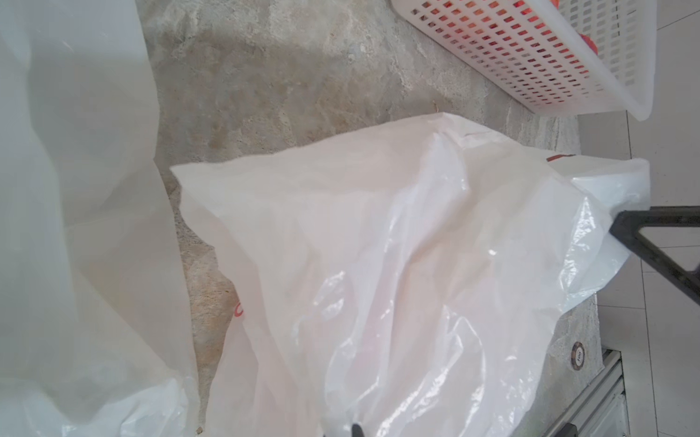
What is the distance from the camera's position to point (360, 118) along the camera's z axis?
0.270m

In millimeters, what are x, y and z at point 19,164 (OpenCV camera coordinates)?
(-157, -24, 153)

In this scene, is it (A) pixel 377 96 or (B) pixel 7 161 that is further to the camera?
(A) pixel 377 96

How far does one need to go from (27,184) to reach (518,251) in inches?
9.10

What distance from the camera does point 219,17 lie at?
0.704 feet

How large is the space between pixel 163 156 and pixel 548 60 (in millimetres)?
335

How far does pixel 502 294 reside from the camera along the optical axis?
0.417ft

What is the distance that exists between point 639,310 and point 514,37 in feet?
1.711

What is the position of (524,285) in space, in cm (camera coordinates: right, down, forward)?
(7.6, 2.8, 13.6)

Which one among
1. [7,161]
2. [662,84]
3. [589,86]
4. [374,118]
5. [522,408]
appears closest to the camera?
[522,408]

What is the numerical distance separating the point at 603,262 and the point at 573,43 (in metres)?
0.182

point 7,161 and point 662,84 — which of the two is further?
point 662,84

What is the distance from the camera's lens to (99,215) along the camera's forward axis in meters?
0.168

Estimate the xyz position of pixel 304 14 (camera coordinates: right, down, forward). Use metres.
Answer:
(-0.034, -0.140, 0.250)

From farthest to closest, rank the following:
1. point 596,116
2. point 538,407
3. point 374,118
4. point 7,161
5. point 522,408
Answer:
point 596,116 > point 538,407 > point 374,118 > point 7,161 > point 522,408

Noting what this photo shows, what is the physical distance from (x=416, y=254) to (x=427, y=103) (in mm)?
239

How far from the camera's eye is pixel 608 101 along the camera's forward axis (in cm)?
35.4

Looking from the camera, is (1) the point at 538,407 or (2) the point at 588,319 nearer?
(1) the point at 538,407

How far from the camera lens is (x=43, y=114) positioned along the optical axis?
0.161m

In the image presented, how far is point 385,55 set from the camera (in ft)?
0.959

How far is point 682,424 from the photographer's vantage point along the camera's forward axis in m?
0.501

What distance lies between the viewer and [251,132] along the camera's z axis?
0.218 m

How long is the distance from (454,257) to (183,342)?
6.35 inches
